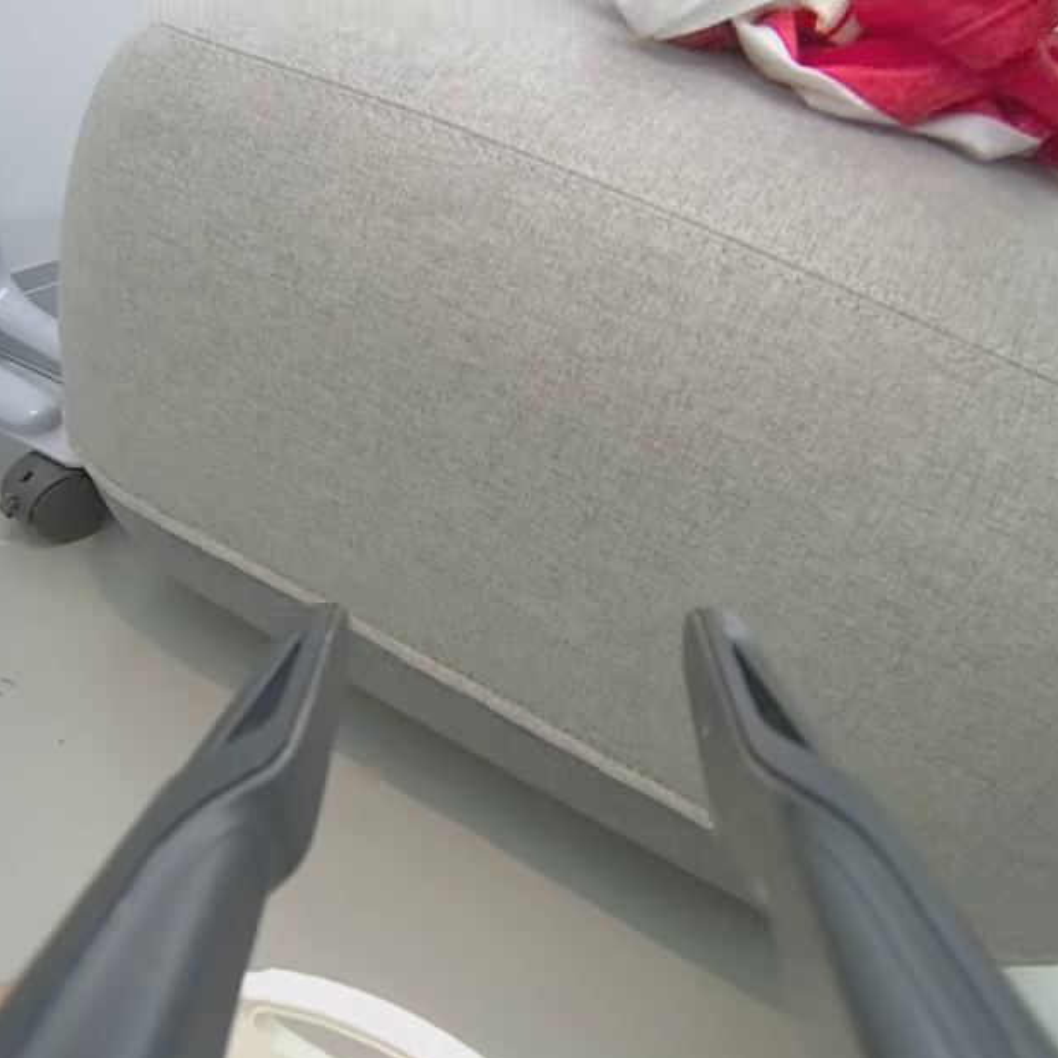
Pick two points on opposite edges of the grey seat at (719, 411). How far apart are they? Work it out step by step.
Physical size ≈ 30.3 cm
Opposite edges: (594, 818), (812, 113)
Size in pixels = √((812 − 594)² + (818 − 113)²) = 738 px
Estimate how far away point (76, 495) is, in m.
0.517
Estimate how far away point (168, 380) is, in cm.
35.6
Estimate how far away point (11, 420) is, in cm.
50.6
